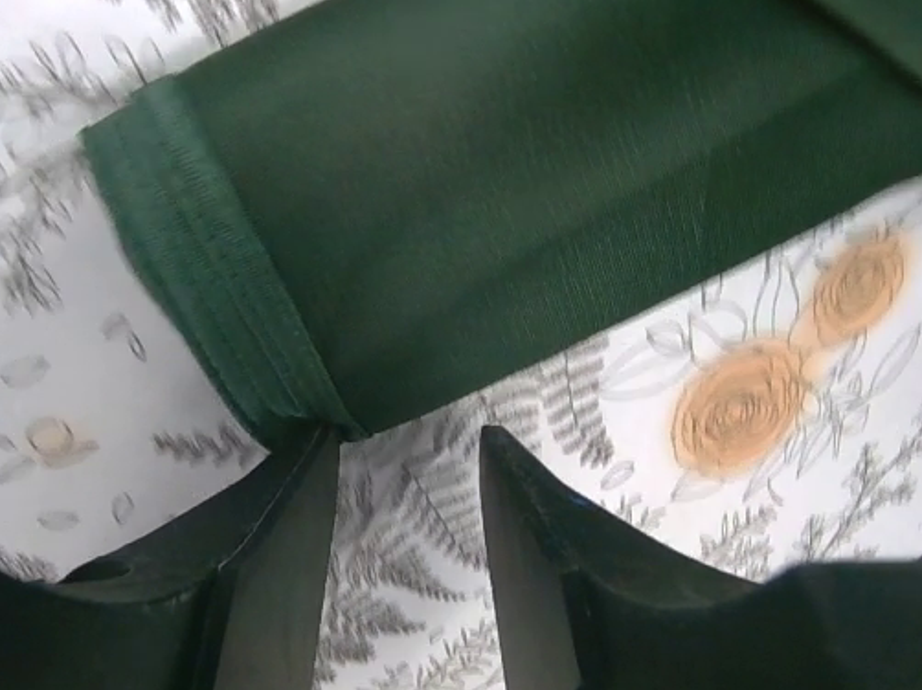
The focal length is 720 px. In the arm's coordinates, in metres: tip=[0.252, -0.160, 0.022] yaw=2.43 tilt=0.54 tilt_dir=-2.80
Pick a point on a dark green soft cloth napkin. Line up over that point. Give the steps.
Dark green soft cloth napkin: pixel (583, 107)
Going straight down, the gripper lands at: (396, 423)
Offset right in the picture ≈ 0.032 m
Offset up in the picture ≈ 0.064 m
Picture right, in the arm's axes = (cos(yaw), sin(yaw)) = (cos(2.43), sin(2.43)) = (-0.757, 0.653)
Picture up, in the arm's axes = (-sin(yaw), cos(yaw)) = (-0.653, -0.757)
Move = offset right · picture right + offset up · picture up = 0.032 · (-0.757, 0.653) + 0.064 · (-0.653, -0.757) = (-0.066, -0.028) m
New position = tip + move = (0.252, -0.160) + (-0.066, -0.028) = (0.186, -0.188) m
Length of the move = √((-0.066)² + (-0.028)²) = 0.072 m
Lined up already (within 0.02 m)? 0.072 ≥ 0.02, so no
